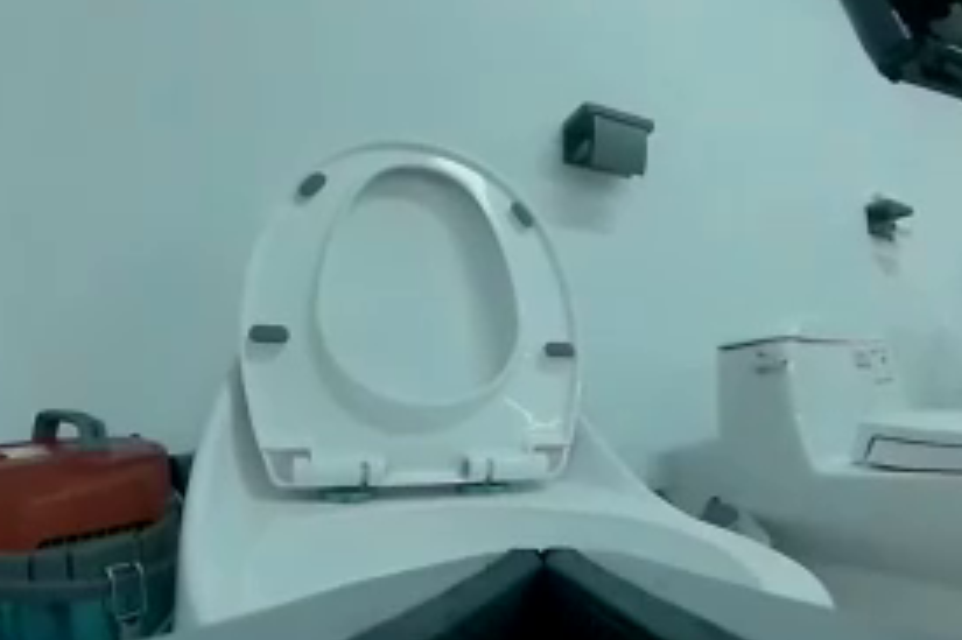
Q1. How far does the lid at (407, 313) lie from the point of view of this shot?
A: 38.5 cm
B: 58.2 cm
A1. B

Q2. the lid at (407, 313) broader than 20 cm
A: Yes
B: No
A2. A

